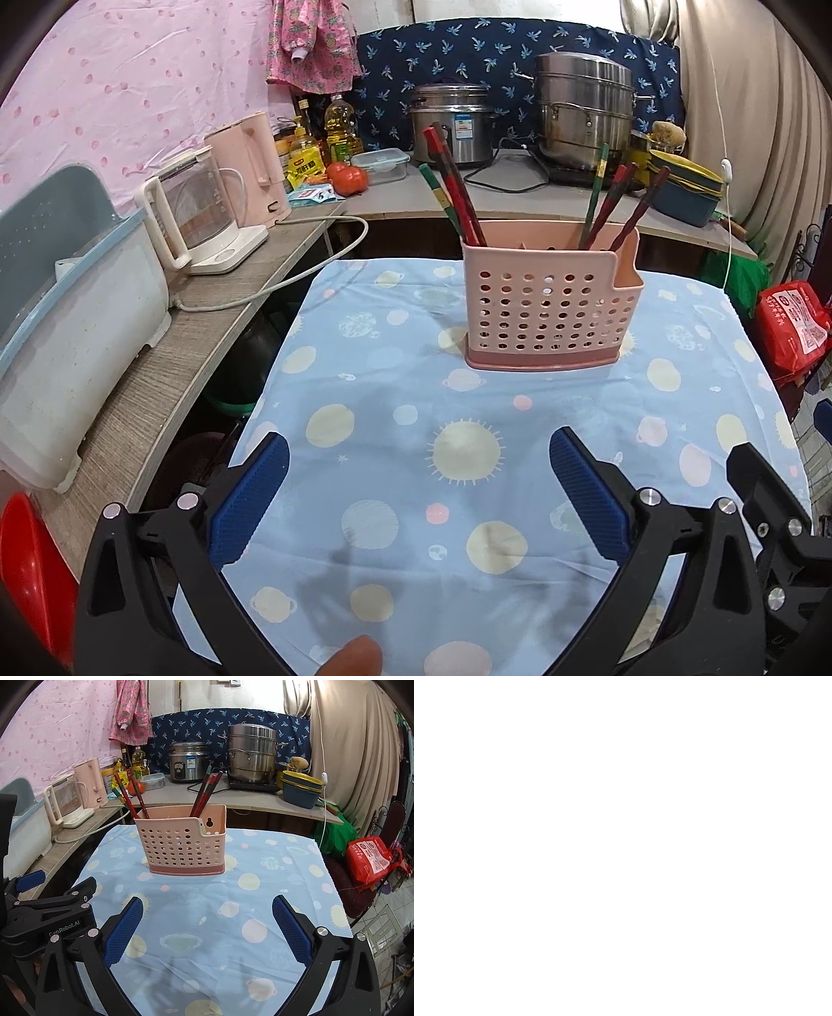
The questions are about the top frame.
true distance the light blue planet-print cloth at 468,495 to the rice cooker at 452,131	84.9 cm
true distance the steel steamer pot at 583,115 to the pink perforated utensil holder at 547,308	63.7 cm
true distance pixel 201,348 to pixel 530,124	120.3 cm
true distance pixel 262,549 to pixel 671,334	54.0 cm
